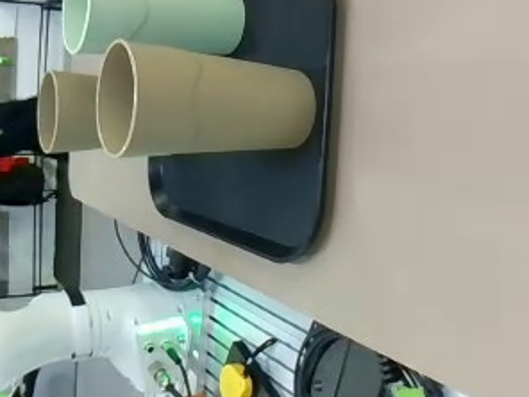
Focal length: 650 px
Prompt: When the cup at <168, 101> is moved to the tray at <254, 199>, does it go right or left in the photo?
Response: right

Prompt: Which 3D move takes the cup at <168, 101> to the pale mint green tumbler at <111, 2>, stated as camera left/right, up/down and forward/back distances? [cm]
Response: left: 5.1 cm, up: 10.1 cm, forward: 8.1 cm

Prompt: With an aperture of 5.6 cm, is the gripper too narrow for the cup at <168, 101>? (yes/no)
Response: yes

Prompt: Which direction in the image, down or up, should the pale mint green tumbler at <111, 2> be moved toward the tray at <254, 199>?
Response: down

